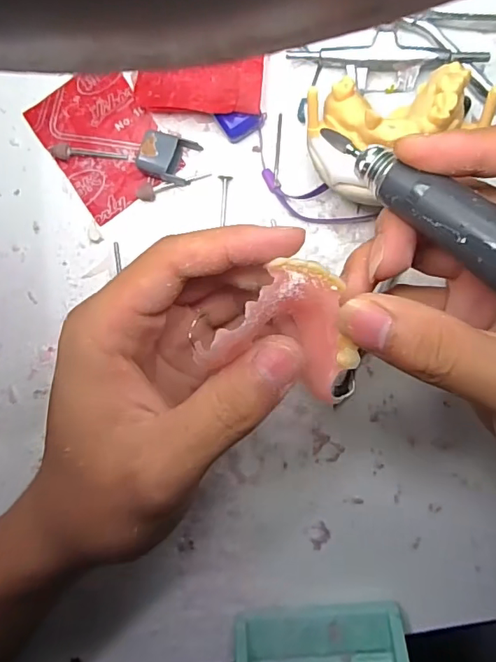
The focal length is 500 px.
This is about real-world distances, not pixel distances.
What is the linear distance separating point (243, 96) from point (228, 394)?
0.163 m

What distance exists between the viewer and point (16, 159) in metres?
0.276

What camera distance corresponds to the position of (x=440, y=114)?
0.636ft

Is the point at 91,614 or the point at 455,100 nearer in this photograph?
the point at 455,100

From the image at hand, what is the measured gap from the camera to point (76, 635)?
284mm

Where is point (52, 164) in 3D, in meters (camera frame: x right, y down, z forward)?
(-0.112, -0.095, 0.275)

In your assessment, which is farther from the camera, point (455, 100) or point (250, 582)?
point (250, 582)

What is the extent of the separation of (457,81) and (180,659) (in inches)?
11.65

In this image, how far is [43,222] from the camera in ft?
0.910

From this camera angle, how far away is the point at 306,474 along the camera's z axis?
10.56 inches

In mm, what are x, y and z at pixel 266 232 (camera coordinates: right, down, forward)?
(6, -32, 158)

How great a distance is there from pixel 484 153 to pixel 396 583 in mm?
211

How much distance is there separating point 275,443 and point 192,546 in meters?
0.066

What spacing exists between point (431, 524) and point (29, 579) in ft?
0.594

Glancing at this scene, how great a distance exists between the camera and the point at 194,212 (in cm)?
26.8

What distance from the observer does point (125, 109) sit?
26.7 centimetres

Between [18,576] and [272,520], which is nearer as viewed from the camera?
[18,576]

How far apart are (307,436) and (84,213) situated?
168 mm

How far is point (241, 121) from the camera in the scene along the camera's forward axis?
254 mm

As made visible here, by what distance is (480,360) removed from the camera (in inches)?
5.67

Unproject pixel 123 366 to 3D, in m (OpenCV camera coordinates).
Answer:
(-0.041, 0.011, 0.170)
